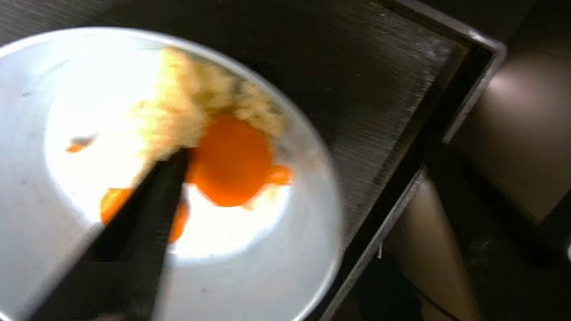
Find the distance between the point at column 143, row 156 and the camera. 12.4cm.
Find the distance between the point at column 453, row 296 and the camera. 19.6cm.
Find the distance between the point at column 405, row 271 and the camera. 18.7cm.
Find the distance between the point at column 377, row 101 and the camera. 14.7cm.
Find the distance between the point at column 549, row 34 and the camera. 14.4cm.
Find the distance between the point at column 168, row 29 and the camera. 12.9cm.
